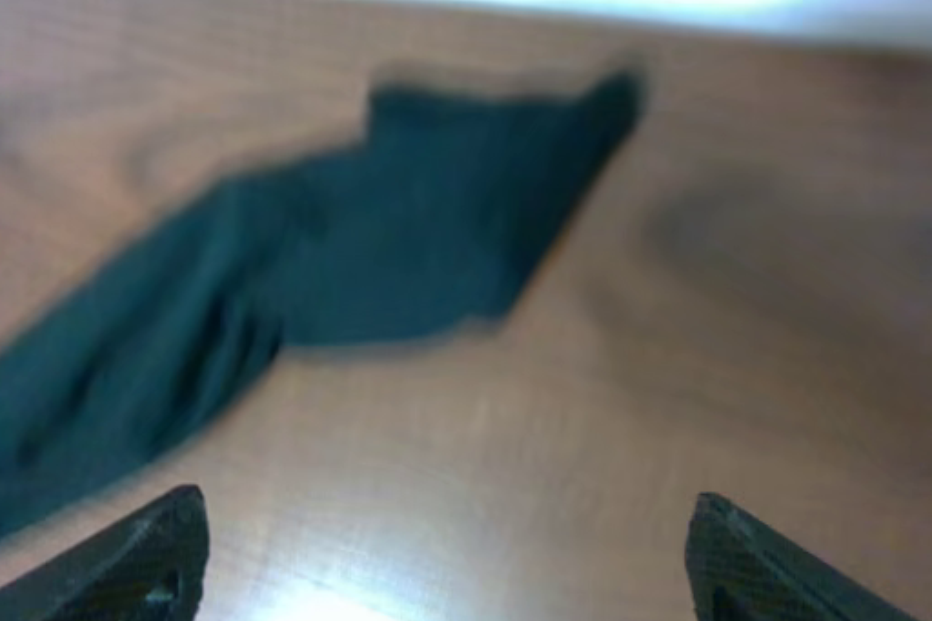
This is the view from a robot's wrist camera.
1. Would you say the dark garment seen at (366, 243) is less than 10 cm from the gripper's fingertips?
no
